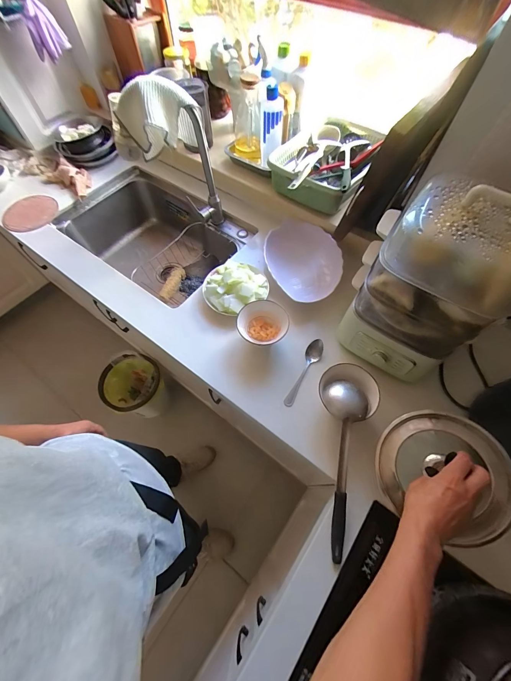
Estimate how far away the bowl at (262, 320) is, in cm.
68.2
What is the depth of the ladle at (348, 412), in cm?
53.6
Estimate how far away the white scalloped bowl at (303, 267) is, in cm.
77.3
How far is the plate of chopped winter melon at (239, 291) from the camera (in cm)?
73.2
